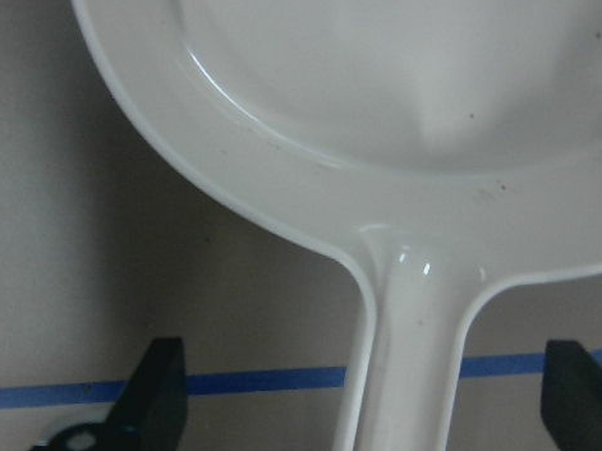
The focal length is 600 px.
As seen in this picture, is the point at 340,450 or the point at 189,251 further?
the point at 189,251

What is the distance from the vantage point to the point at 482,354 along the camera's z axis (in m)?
0.247

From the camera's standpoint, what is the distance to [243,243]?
22.8cm

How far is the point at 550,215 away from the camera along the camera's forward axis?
0.629ft

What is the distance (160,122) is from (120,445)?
3.25 inches

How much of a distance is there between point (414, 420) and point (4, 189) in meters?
0.162

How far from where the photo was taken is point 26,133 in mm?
211

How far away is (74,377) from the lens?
245mm

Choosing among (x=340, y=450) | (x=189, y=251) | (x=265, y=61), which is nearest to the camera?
(x=340, y=450)

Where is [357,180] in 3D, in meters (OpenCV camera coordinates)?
(0.020, -0.016, 0.207)

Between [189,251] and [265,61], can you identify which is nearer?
[265,61]

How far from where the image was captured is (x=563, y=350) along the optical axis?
0.441 ft

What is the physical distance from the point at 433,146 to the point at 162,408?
0.438 feet

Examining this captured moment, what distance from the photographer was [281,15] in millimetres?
198

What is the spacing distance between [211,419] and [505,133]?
165 mm

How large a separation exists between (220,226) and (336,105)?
0.206 ft

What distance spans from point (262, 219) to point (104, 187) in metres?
0.085

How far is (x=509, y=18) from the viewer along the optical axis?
7.95 inches

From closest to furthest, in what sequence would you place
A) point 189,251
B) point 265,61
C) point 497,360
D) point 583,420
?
point 583,420, point 265,61, point 189,251, point 497,360

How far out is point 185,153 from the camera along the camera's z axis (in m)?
0.155

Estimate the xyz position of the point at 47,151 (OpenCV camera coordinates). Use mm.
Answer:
(-89, -26, 214)

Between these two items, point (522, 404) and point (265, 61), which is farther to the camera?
point (522, 404)

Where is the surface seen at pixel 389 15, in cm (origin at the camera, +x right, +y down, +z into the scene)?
(3.0, -7.1, 20.0)
